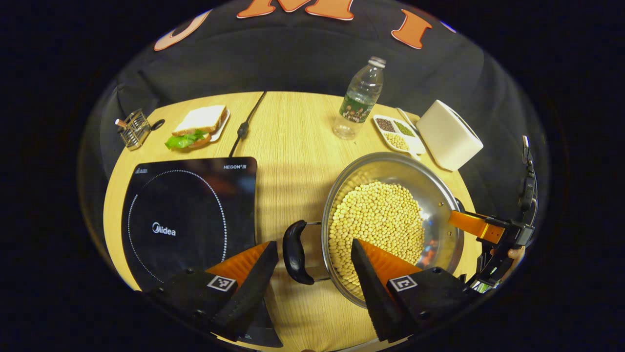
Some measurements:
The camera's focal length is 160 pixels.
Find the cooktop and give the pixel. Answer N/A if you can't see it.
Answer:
[187, 217]
